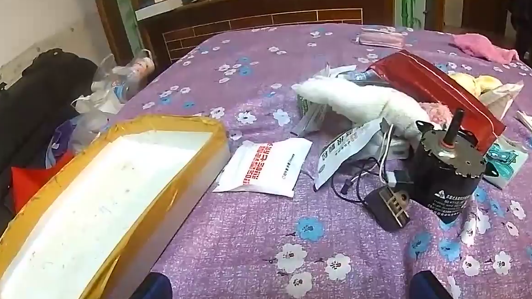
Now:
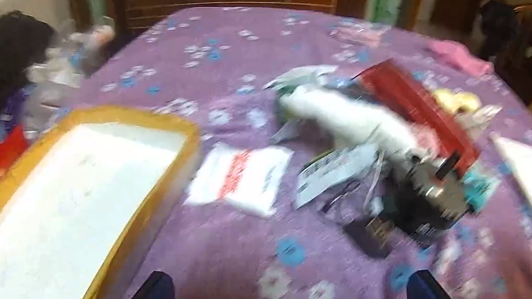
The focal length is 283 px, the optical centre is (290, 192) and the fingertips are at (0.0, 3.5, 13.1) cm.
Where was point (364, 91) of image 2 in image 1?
[380, 81]
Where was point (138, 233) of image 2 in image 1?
[162, 217]
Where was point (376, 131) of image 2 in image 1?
[386, 108]
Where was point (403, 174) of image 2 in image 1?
[416, 146]
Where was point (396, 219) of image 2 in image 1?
[410, 190]
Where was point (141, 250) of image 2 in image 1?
[168, 232]
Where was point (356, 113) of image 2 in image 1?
[366, 94]
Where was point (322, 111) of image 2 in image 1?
[333, 95]
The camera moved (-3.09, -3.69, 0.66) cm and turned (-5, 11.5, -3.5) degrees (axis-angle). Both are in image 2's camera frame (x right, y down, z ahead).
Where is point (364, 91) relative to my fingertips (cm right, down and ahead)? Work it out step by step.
In image 1: (380, 81)
Lens distortion: too large to triangulate
Estimated depth ≈ 29.4 cm
Right of the camera ≈ 8.3 cm
Down from the camera ≈ -11.3 cm
Offset = (right, down, depth) − fingertips = (8.3, -11.3, 29.4) − (0.0, 3.5, 13.1) = (8.3, -14.8, 16.3) cm
Is that point where the fingertips would close? no
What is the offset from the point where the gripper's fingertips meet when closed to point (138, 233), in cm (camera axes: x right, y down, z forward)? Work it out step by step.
In image 1: (162, 217)
Lens distortion: too large to triangulate
Estimated depth ≈ 17.3 cm
Right of the camera ≈ -10.4 cm
Down from the camera ≈ 2.8 cm
Offset = (right, down, depth) − fingertips = (-10.4, 2.8, 17.3) − (0.0, 3.5, 13.1) = (-10.4, -0.7, 4.2) cm
Is that point where the fingertips would close? no
